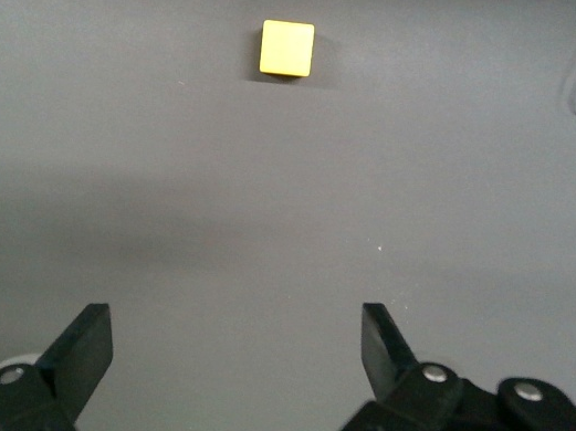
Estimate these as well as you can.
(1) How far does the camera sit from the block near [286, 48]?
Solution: Approximately 42.1 centimetres.
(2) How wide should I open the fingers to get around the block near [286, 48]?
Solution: Approximately 5.2 centimetres.
